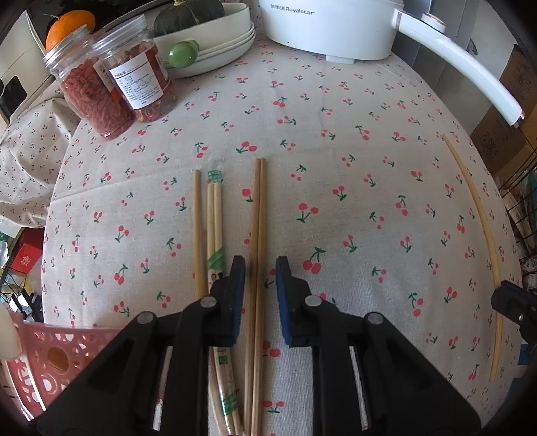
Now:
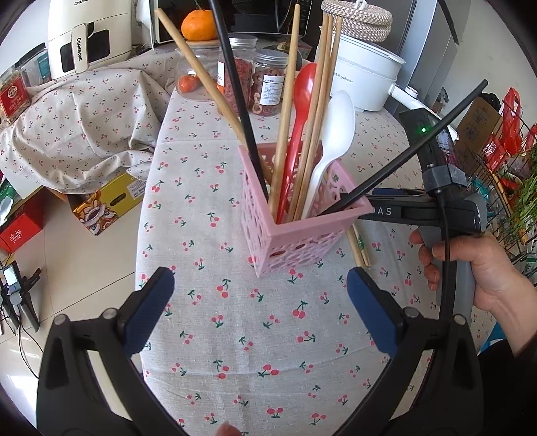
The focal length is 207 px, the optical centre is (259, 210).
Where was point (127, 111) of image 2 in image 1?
[60, 141]
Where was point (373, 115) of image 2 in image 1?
[373, 66]
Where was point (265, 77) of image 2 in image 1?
[112, 72]
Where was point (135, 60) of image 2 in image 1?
[48, 90]
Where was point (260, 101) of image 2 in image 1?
[132, 106]
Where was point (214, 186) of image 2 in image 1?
[72, 272]
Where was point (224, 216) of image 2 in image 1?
[77, 315]
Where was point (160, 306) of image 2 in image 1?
on the gripper
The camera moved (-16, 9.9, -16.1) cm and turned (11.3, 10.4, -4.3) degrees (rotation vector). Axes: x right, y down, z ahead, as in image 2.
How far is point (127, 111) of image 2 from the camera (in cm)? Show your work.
In image 1: (60, 141)
Lens distortion: too large to triangulate
Estimated depth ≈ 38.0 cm
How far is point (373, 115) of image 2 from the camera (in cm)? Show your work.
In image 1: (373, 66)
Lens distortion: too large to triangulate
Estimated depth ≈ 43.5 cm
